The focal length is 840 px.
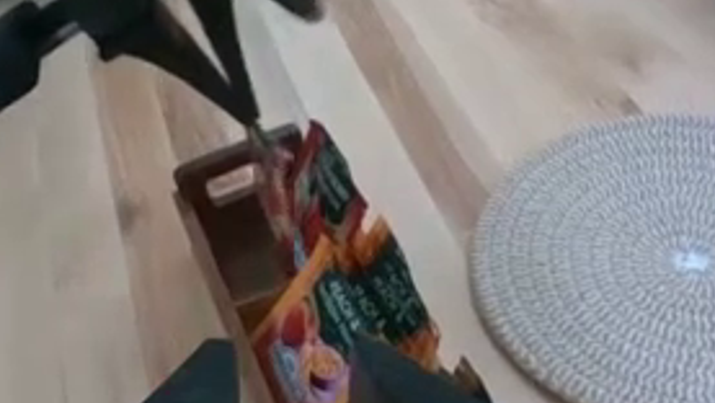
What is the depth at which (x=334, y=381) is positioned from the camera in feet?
1.16

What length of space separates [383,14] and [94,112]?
0.21 m

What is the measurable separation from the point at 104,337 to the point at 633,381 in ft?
0.85

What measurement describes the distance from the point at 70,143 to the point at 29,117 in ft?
0.15

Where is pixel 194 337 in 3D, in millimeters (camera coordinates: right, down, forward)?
(-86, 71, 431)

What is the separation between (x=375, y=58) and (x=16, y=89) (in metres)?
0.28

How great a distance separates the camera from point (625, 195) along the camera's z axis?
46.2cm

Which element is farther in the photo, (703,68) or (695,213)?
(703,68)

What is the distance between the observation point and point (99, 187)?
50.8 centimetres

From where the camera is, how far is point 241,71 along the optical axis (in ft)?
1.22

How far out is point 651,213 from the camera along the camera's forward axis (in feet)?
1.48

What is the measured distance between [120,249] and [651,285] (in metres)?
0.28

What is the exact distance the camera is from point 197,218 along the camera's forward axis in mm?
440

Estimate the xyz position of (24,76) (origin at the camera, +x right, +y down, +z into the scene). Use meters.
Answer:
(-0.140, -0.053, 0.337)

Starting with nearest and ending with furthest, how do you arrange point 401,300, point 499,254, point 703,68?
point 401,300 < point 499,254 < point 703,68

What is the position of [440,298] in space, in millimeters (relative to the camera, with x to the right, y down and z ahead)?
(39, 49, 437)

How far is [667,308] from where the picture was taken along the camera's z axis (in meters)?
0.41

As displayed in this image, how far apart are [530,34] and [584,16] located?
3.6 cm

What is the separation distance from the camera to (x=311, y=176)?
0.41 metres

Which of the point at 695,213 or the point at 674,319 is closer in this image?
the point at 674,319

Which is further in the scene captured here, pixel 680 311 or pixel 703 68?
pixel 703 68

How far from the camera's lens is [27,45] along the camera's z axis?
1.098 feet

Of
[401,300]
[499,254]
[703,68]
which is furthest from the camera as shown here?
[703,68]
